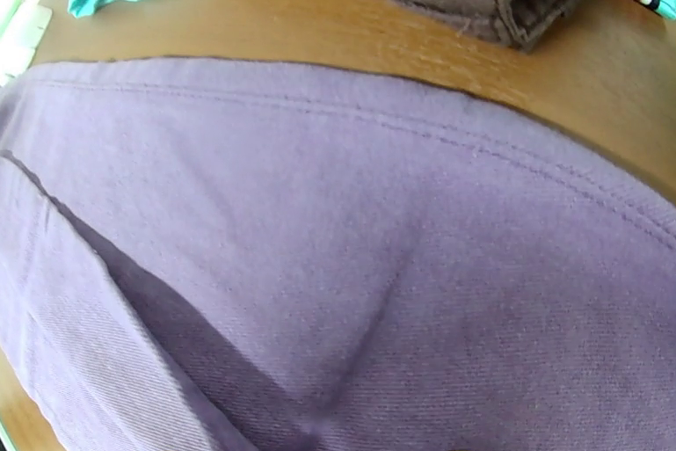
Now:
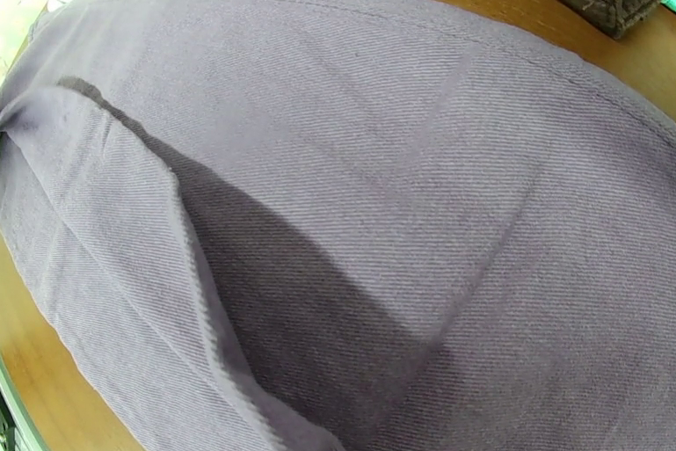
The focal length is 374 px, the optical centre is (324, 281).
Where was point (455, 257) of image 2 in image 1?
[313, 364]
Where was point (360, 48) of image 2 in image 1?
[220, 145]
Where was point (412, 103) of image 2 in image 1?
[265, 204]
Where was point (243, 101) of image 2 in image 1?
[133, 211]
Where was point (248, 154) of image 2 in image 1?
[141, 266]
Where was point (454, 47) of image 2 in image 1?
[307, 127]
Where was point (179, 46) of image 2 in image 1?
[87, 147]
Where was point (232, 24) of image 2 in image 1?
[122, 123]
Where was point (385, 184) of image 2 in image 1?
[245, 295]
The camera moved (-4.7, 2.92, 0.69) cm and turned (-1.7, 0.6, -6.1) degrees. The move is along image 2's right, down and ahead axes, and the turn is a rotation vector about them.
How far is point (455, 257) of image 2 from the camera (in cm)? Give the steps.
In image 1: (313, 364)
Lens distortion: too large to triangulate
Depth ≈ 10.8 cm
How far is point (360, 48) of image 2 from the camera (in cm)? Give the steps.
In image 1: (220, 145)
Lens distortion: too large to triangulate
Depth ≈ 11.6 cm
